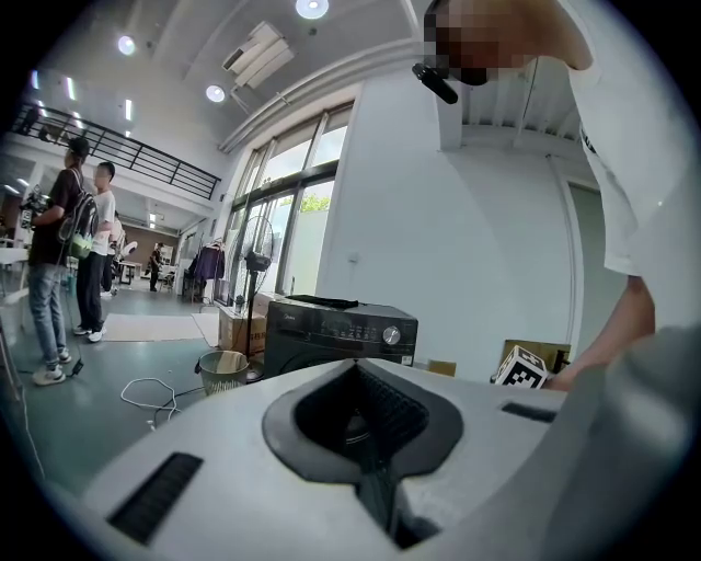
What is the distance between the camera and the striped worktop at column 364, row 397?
Not visible.
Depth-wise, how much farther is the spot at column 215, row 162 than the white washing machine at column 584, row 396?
No white washing machine in this image.
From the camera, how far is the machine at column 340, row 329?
0.60 meters.
